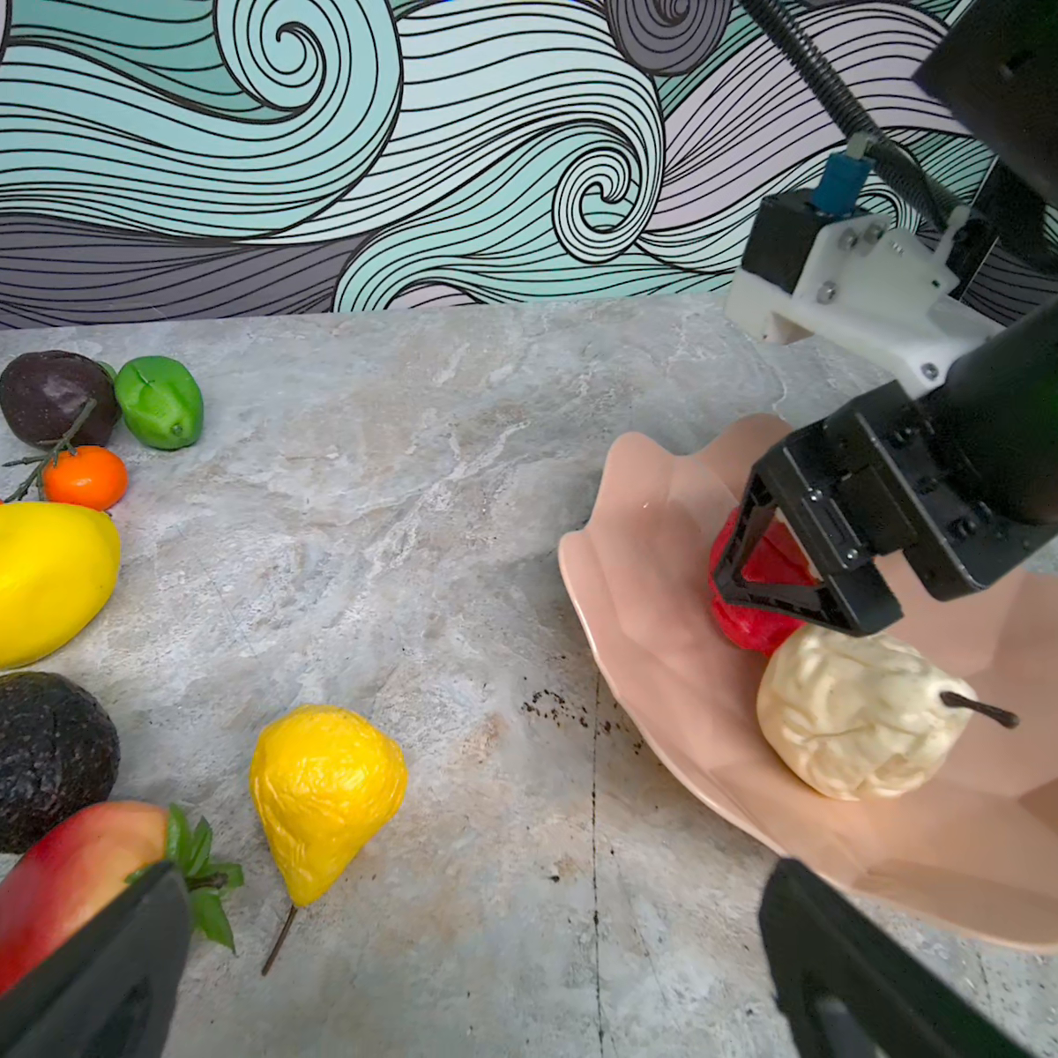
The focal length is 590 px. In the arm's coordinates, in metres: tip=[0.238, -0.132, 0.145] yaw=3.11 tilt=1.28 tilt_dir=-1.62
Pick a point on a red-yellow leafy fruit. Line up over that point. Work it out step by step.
Red-yellow leafy fruit: pixel (62, 889)
Where the gripper would land: (440, 1057)
Error right in the picture ≈ -0.114 m
Error up in the picture ≈ 0.029 m
Picture right, in the arm's axes = (cos(yaw), sin(yaw)) = (cos(3.11), sin(3.11)) = (-1.000, 0.032)
Picture up, in the arm's axes = (-sin(yaw), cos(yaw)) = (-0.032, -1.000)
Move = error right * picture right + error up * picture up = -0.114 * (-1.000, 0.032) + 0.029 * (-0.032, -1.000) = (0.113, -0.033) m
New position = tip + move = (0.238, -0.132) + (0.113, -0.033) = (0.351, -0.165) m
Distance to move = sqrt(0.113^2 + (-0.033)^2) = 0.118 m
Lined up to begin with (within 0.02 m)? 0.118 >= 0.02, so no
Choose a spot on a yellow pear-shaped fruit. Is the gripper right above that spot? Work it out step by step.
Yellow pear-shaped fruit: pixel (326, 796)
Where the gripper would land: (440, 1057)
Error right in the picture ≈ -0.042 m
Error up in the picture ≈ 0.059 m
Picture right, in the arm's axes = (cos(yaw), sin(yaw)) = (cos(3.11), sin(3.11)) = (-1.000, 0.032)
Picture up, in the arm's axes = (-sin(yaw), cos(yaw)) = (-0.032, -1.000)
Move = error right * picture right + error up * picture up = -0.042 * (-1.000, 0.032) + 0.059 * (-0.032, -1.000) = (0.040, -0.060) m
New position = tip + move = (0.238, -0.132) + (0.040, -0.060) = (0.278, -0.192) m
Distance to move = sqrt(0.040^2 + (-0.060)^2) = 0.072 m
Lined up (within 0.02 m)? 0.072 >= 0.02, so no
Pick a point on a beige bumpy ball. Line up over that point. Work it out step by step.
Beige bumpy ball: pixel (849, 724)
Where the gripper would land: (440, 1057)
Error right in the picture ≈ 0.145 m
Error up in the picture ≈ 0.081 m
Picture right, in the arm's axes = (cos(yaw), sin(yaw)) = (cos(3.11), sin(3.11)) = (-1.000, 0.032)
Picture up, in the arm's axes = (-sin(yaw), cos(yaw)) = (-0.032, -1.000)
Move = error right * picture right + error up * picture up = 0.145 * (-1.000, 0.032) + 0.081 * (-0.032, -1.000) = (-0.148, -0.076) m
New position = tip + move = (0.238, -0.132) + (-0.148, -0.076) = (0.090, -0.208) m
Distance to move = sqrt((-0.148)^2 + (-0.076)^2) = 0.166 m
Lined up to begin with (within 0.02 m)? 0.166 >= 0.02, so no
